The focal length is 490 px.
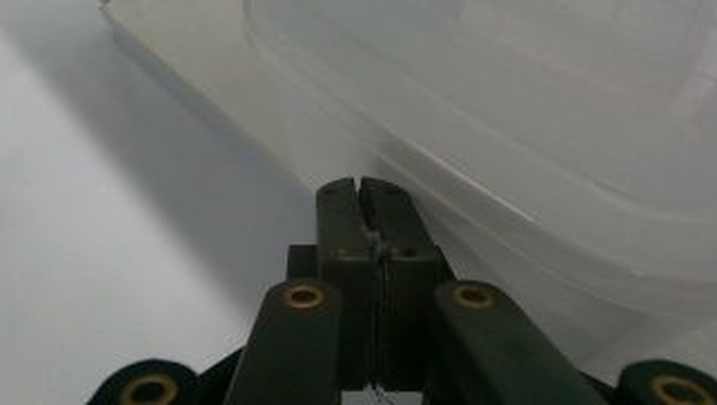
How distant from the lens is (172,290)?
0.511ft

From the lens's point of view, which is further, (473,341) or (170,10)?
(170,10)

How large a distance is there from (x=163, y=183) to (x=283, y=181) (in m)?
0.047

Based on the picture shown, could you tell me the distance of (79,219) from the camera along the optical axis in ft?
0.564

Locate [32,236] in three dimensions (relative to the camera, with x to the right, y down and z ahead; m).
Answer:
(-0.120, 0.013, 0.168)

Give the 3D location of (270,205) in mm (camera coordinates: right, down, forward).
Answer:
(-32, 1, 174)

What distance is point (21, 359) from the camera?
14.3cm

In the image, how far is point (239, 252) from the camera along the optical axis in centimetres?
16.3

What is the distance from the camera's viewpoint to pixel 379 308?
0.266 feet

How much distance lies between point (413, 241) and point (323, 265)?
0.016 metres

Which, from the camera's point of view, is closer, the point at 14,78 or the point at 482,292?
the point at 482,292

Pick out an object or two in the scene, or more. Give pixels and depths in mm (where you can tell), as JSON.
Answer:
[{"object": "pale base board", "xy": [170, 18], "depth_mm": 213}, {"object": "container", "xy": [537, 92]}]

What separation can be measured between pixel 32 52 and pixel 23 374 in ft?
0.549

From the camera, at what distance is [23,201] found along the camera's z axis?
0.176m

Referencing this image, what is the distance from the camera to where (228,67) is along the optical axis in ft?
0.629

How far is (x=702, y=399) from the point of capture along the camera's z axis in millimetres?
60

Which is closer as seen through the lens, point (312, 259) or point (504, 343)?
point (504, 343)
